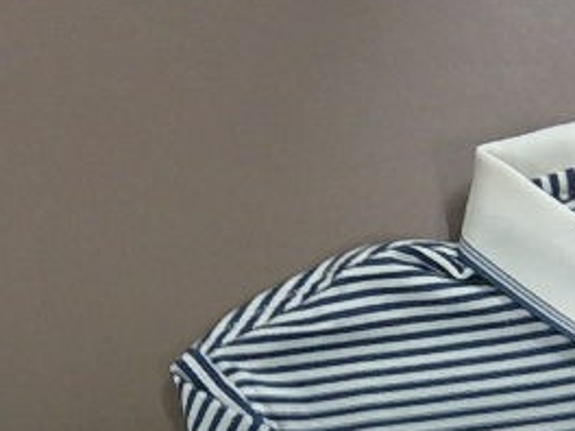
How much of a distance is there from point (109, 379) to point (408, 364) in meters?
0.111

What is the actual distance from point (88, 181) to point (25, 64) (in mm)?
57

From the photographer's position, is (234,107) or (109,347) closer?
(109,347)

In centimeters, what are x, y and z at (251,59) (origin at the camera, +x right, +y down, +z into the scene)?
(-1.5, -6.2, 41.5)

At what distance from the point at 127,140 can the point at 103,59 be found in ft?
0.119

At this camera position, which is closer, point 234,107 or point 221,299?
point 221,299

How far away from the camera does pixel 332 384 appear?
0.369 meters

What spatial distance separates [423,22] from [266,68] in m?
0.066

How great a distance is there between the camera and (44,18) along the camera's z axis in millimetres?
418

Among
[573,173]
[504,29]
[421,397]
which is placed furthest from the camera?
[504,29]

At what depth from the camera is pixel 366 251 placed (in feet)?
1.264

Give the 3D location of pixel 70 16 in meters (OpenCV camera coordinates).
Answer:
(-0.088, -0.081, 0.419)

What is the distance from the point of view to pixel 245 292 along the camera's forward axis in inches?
15.12

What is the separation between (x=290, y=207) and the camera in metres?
0.396

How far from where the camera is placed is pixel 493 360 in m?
0.375

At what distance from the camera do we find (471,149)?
0.407 meters

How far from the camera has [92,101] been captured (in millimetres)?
407

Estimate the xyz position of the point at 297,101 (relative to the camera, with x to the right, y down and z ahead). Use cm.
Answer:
(0.4, -4.5, 41.0)

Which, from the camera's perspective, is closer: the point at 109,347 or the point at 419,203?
the point at 109,347

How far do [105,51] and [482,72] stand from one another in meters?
0.151

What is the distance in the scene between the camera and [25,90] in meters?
0.408

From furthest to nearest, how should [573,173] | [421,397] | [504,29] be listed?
[504,29]
[573,173]
[421,397]

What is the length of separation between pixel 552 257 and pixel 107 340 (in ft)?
0.553
